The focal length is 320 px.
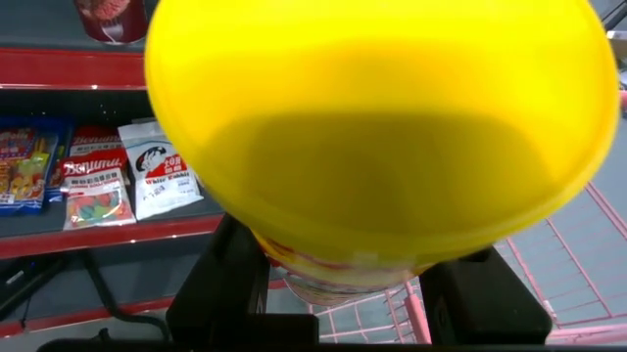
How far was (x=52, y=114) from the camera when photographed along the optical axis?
74.3 centimetres

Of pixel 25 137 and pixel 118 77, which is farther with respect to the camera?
pixel 25 137

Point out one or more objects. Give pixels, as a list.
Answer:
- yellow-lidded chip canister [381, 116]

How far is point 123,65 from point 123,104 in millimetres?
485

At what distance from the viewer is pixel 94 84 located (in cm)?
35.8

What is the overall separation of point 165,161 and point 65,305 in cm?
58.1

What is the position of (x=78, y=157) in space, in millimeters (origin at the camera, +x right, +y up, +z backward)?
(-505, 44, -693)

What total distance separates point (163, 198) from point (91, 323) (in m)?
0.552

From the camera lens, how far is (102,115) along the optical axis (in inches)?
30.57

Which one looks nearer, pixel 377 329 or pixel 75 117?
pixel 75 117

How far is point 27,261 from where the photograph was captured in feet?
2.986

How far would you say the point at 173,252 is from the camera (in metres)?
1.038

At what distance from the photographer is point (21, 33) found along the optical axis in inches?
13.20

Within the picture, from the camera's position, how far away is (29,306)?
0.900 meters

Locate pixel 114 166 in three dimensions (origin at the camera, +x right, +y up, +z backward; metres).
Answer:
(-0.422, 0.025, -0.683)

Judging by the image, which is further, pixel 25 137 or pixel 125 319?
pixel 125 319

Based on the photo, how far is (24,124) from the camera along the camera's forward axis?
0.705 meters

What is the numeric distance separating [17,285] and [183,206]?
1.956 ft
